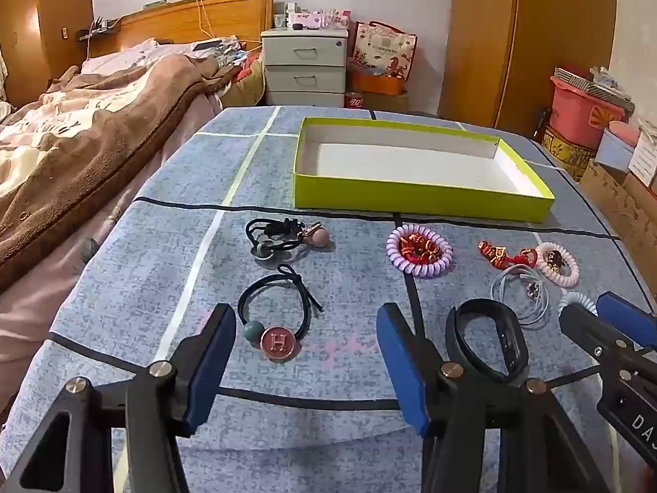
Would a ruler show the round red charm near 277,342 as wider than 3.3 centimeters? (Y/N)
N
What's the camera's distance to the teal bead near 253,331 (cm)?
16.9
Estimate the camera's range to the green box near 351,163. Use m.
0.331
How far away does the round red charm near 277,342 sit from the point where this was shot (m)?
0.163
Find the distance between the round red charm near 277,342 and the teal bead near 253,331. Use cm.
1.6
